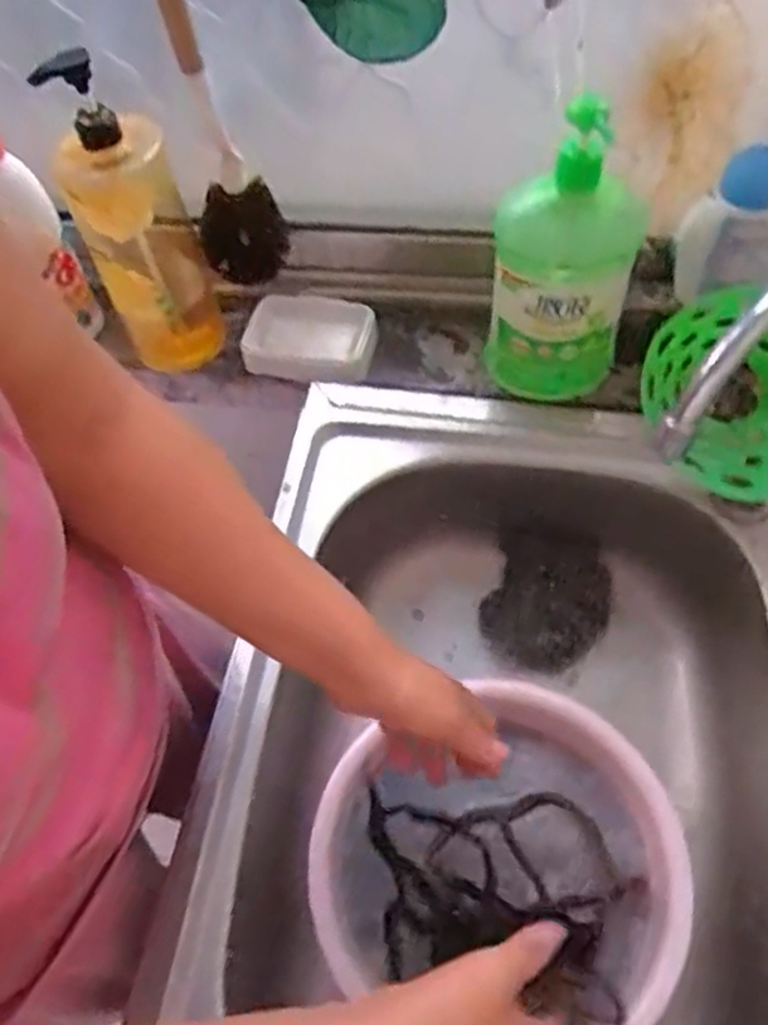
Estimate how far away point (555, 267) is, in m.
0.637
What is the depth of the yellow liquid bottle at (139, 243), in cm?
73.9
